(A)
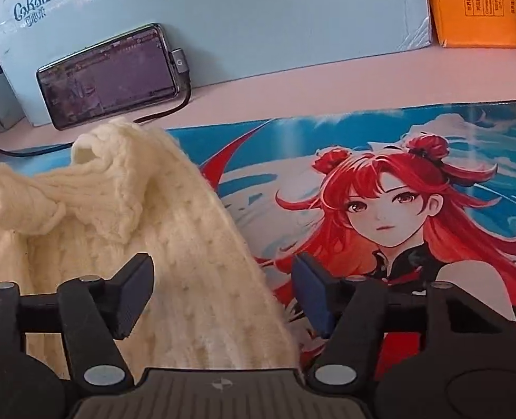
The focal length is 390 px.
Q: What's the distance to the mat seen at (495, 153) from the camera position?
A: approximately 8.1 in
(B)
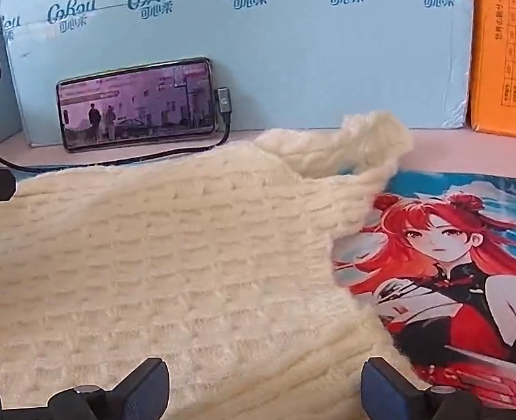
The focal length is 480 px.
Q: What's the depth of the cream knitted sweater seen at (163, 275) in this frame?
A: approximately 9.5 in
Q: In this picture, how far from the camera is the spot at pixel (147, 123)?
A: approximately 18.1 in
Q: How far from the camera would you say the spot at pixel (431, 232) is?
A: approximately 11.5 in
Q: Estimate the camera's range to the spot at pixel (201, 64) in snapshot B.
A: approximately 17.3 in
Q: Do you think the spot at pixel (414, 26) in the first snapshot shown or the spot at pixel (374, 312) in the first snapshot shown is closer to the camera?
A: the spot at pixel (374, 312) in the first snapshot shown
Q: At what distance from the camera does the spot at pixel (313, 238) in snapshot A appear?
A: approximately 7.6 in
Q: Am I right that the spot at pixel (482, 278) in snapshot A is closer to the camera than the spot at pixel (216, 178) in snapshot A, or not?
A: yes
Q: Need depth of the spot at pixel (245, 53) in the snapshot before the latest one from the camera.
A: approximately 14.0 in
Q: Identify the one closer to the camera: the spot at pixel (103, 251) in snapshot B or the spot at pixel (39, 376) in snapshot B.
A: the spot at pixel (39, 376) in snapshot B
